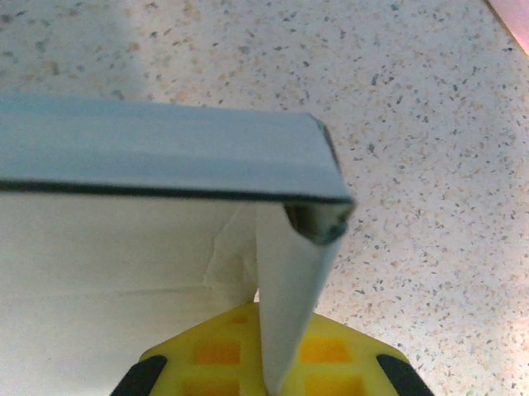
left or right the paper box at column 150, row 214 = left
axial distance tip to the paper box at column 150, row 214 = 3.1 cm
